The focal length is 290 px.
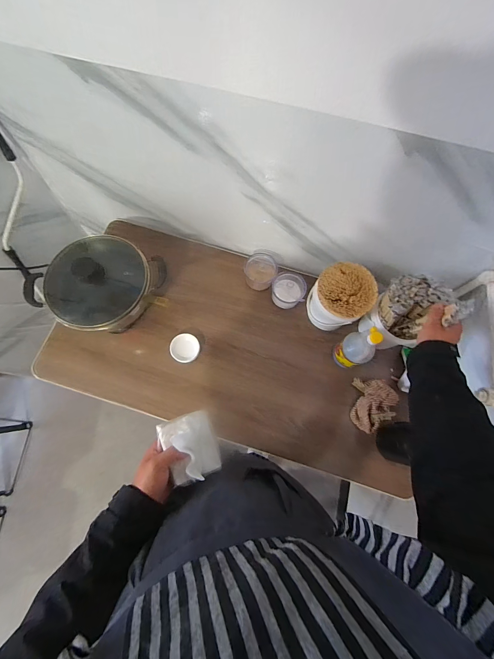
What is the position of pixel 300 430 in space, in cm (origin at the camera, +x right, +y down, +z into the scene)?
(15.8, 29.8, 84.3)

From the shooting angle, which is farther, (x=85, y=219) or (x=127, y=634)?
(x=85, y=219)

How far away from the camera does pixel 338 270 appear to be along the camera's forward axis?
787mm

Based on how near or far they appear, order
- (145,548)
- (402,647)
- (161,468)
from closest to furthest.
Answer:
1. (402,647)
2. (145,548)
3. (161,468)

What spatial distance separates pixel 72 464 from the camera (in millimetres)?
1450

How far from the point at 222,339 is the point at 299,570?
0.72 metres

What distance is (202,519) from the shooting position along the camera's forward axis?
37.6cm

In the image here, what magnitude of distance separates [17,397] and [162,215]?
53.14 inches

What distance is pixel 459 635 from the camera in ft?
0.59

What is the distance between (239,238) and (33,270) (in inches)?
28.63

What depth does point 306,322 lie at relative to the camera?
0.93 meters

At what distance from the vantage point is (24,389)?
61.07 inches

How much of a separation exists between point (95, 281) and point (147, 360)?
27.6 cm

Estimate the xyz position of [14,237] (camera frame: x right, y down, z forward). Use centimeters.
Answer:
(-74.9, -29.7, 92.3)

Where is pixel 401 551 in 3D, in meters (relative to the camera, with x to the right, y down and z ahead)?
(0.127, 0.183, 0.236)

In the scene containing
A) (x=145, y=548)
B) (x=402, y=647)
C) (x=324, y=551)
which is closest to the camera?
(x=402, y=647)

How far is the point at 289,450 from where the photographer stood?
0.83 meters

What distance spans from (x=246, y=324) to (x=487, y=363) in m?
0.66

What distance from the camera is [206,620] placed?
0.710ft

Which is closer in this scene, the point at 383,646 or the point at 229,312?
the point at 383,646

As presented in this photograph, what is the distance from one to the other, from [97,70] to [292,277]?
65.5 cm

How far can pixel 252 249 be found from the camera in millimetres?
983
